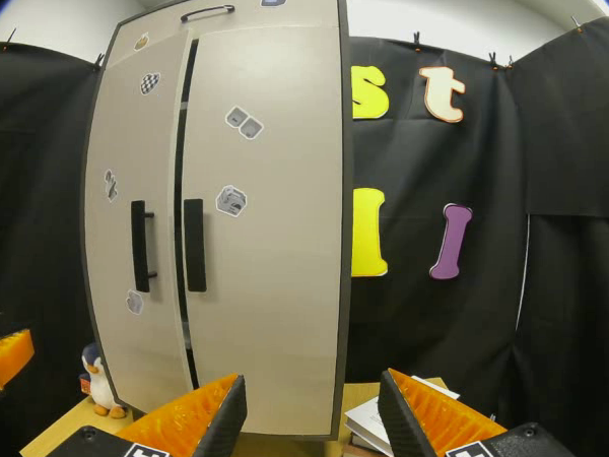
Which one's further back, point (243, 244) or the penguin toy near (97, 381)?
penguin toy near (97, 381)
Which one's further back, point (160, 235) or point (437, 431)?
point (160, 235)
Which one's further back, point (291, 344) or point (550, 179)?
point (550, 179)
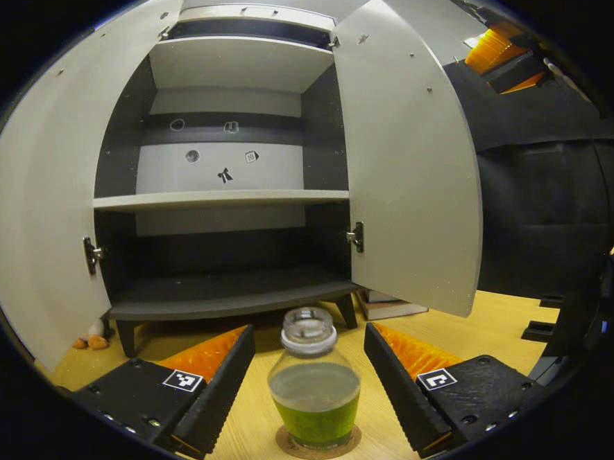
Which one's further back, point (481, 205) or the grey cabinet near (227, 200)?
grey cabinet near (227, 200)
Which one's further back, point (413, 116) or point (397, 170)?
point (397, 170)
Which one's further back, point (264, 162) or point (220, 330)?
point (264, 162)
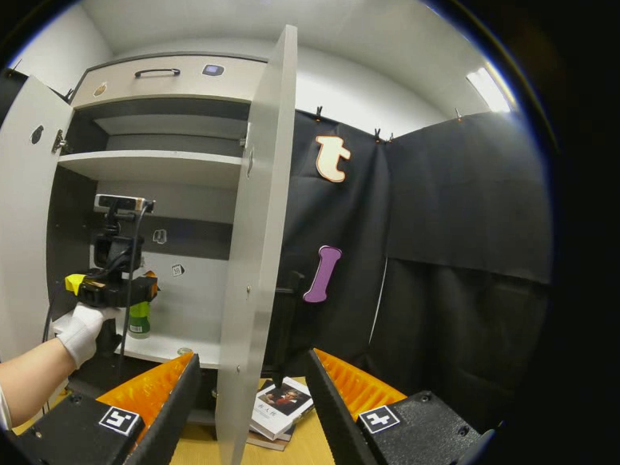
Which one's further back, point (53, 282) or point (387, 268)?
point (387, 268)
